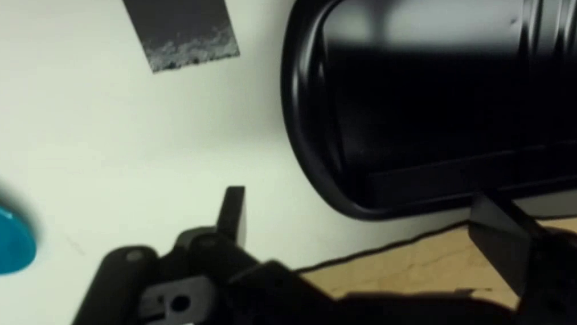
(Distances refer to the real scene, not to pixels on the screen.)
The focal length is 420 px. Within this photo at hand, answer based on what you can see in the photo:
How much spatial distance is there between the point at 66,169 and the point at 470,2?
0.858 ft

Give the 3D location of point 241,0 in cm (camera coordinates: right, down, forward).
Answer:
(-2.4, -8.3, 21.1)

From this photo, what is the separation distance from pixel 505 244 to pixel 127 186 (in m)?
0.232

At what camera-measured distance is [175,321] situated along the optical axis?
0.117m

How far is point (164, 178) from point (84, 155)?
5.3 centimetres

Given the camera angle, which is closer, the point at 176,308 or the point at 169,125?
the point at 176,308

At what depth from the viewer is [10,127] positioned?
0.827 feet

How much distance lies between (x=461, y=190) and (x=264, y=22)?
0.511 ft

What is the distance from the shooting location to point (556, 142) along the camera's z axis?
264 millimetres

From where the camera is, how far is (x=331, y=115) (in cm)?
25.4

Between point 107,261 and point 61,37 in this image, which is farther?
point 61,37

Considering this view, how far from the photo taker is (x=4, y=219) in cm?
29.0

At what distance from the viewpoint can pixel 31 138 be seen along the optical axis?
0.258 metres

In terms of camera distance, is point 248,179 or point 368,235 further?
point 368,235

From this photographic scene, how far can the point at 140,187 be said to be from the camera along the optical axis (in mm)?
286

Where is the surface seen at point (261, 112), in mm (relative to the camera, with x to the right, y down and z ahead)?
(-17, -31, 252)

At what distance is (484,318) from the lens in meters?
0.092

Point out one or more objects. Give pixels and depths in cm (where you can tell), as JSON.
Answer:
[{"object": "black tray", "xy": [302, 84], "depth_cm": 20.6}, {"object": "cardboard", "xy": [410, 266]}]
